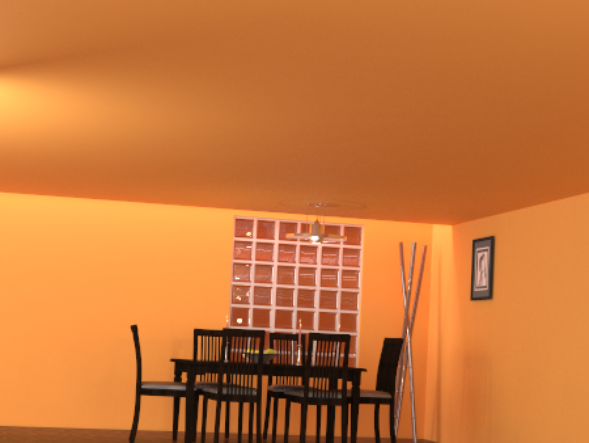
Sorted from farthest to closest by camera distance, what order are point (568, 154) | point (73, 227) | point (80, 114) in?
1. point (73, 227)
2. point (568, 154)
3. point (80, 114)

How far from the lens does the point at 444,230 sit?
369 inches

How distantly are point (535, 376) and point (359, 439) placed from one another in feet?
6.34

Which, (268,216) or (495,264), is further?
(268,216)

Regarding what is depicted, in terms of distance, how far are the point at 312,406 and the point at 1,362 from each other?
2.45m

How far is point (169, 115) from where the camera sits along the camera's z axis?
528 cm

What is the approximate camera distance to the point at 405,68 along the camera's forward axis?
13.8 feet

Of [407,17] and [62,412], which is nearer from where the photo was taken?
[407,17]

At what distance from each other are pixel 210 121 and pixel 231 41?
4.70ft

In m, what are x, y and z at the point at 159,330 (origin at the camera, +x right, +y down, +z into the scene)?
(-1.06, 0.85, 8.99)

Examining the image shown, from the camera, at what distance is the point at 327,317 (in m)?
9.35

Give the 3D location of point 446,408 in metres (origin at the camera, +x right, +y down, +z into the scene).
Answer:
(1.19, 1.46, 9.01)

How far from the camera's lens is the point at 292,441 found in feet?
28.1

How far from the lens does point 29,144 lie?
6240 mm

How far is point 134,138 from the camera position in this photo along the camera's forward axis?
232 inches

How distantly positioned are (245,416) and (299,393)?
60.8 inches

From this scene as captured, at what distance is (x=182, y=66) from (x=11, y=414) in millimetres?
5092

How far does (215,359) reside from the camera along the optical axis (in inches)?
337

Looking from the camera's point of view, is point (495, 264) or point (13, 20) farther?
point (495, 264)

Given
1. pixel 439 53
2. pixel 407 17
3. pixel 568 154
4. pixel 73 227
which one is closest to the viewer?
pixel 407 17

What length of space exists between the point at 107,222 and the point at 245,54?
5061 mm

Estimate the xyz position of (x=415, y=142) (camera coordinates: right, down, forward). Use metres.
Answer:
(0.58, -0.38, 5.66)

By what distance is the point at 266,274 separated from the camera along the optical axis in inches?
365
